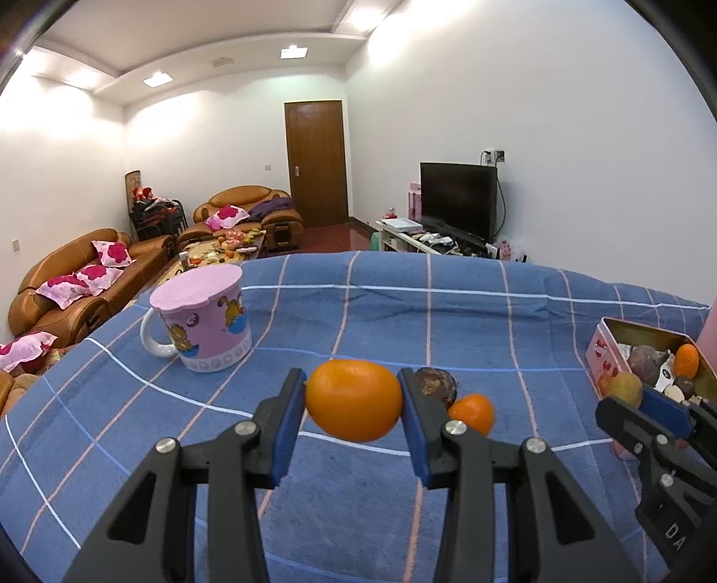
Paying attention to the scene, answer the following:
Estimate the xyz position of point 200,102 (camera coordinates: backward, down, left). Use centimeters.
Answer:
(-281.2, -308.5, 226.1)

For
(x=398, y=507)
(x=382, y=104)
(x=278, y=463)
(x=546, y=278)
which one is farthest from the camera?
(x=382, y=104)

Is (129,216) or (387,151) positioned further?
(129,216)

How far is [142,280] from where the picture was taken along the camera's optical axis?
6.597ft

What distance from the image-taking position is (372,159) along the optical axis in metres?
3.110

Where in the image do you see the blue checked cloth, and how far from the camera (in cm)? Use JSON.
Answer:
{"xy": [403, 314], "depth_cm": 28.8}

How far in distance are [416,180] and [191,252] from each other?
204.1 cm

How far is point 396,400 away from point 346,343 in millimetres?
175

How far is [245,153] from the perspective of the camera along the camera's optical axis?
3.428 metres

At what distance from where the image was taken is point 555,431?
15.4 centimetres

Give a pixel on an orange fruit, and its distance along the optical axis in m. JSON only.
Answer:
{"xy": [353, 400], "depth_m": 0.094}

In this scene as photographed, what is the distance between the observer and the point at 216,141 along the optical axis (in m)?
3.194

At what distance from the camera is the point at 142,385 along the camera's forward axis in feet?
0.710

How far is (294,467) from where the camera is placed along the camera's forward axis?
156mm

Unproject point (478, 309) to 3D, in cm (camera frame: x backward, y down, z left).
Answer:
(-26.9, 0.3, -13.6)

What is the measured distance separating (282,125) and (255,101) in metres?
0.617

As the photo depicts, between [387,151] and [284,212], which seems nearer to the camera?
[387,151]

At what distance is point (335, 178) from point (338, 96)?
1429mm

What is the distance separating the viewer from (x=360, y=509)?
130 mm
